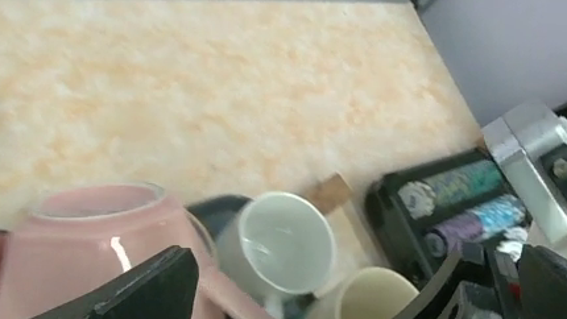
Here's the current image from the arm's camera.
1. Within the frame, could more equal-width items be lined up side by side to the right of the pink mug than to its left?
yes
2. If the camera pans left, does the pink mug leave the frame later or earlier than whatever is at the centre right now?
later
